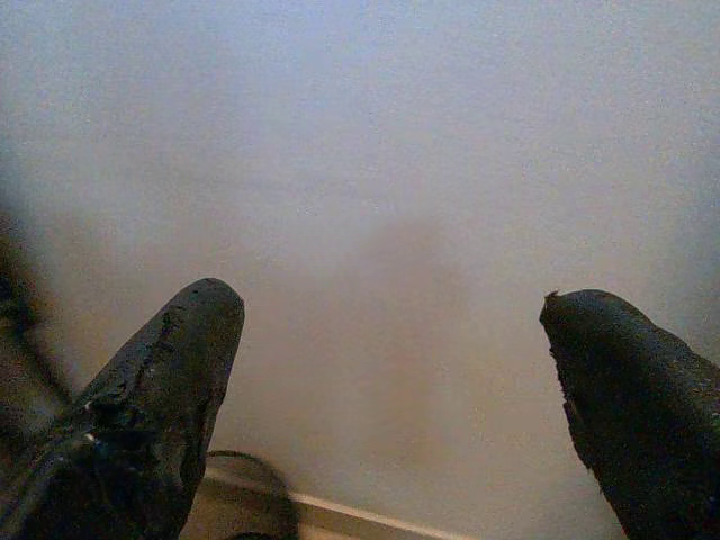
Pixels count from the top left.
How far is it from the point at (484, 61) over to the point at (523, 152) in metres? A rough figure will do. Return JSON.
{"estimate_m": 0.07}
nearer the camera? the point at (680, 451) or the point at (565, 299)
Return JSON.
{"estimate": "point at (680, 451)"}
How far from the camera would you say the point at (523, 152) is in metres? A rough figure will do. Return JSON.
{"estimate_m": 0.31}
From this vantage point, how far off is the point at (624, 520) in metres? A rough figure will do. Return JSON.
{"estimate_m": 0.08}
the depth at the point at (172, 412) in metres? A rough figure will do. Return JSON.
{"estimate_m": 0.07}
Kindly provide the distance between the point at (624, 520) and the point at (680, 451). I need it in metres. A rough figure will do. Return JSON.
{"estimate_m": 0.02}
